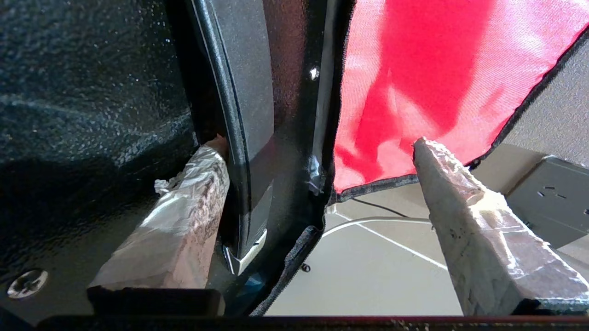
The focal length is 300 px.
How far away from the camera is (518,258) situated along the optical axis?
72mm

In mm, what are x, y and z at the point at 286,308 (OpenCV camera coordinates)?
(-19, 291, 604)

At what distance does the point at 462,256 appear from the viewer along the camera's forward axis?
0.288ft

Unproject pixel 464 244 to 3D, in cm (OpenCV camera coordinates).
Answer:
(5.0, 2.3, 8.7)

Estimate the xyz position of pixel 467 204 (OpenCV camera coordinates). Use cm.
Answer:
(5.1, 1.1, 8.7)

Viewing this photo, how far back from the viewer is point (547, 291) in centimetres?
6.5

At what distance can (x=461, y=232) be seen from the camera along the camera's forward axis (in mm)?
88

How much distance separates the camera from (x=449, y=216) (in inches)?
3.76

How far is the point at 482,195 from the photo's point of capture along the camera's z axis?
90 mm

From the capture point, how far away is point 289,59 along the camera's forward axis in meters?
0.14

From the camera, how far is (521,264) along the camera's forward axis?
0.07 metres

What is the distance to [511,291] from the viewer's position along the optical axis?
0.221 feet
